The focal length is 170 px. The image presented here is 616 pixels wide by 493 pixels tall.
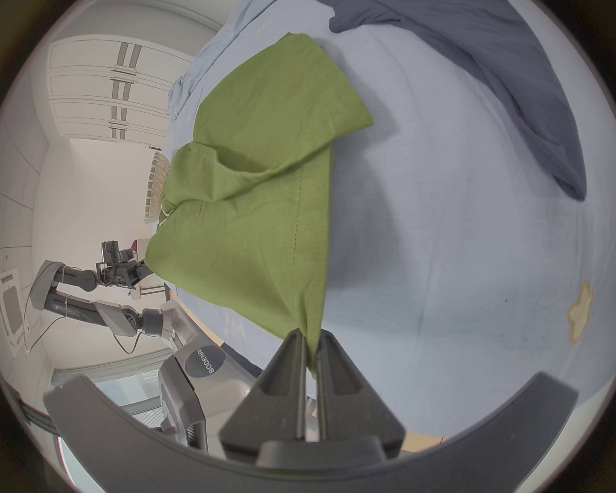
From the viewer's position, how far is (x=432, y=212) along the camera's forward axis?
76mm

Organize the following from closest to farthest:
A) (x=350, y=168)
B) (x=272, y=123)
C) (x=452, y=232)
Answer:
(x=452, y=232), (x=350, y=168), (x=272, y=123)

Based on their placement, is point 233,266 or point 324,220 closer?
point 324,220

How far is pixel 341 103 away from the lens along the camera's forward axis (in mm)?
85

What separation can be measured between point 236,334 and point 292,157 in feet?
0.691

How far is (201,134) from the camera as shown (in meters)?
0.200

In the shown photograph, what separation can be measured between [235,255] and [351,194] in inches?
5.01

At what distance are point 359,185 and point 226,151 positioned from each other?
6.57 inches

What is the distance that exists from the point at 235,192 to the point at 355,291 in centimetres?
14.7

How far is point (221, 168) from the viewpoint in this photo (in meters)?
0.156

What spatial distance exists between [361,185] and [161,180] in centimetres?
63.1

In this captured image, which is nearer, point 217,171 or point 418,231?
point 418,231

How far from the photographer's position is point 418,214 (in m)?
0.080

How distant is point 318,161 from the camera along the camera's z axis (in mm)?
100

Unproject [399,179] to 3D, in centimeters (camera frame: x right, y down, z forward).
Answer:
(5.3, -3.9, 8.5)

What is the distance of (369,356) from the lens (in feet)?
0.312

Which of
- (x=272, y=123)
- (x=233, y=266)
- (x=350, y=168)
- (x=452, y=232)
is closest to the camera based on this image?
(x=452, y=232)

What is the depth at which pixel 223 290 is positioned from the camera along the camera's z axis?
0.161 metres

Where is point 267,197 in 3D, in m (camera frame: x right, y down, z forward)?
(-0.034, -0.040, 0.133)

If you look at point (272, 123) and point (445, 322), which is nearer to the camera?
point (445, 322)

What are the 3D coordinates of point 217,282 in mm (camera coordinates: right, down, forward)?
(-101, 41, 171)

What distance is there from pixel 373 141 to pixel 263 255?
117 millimetres

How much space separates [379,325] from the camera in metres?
0.093
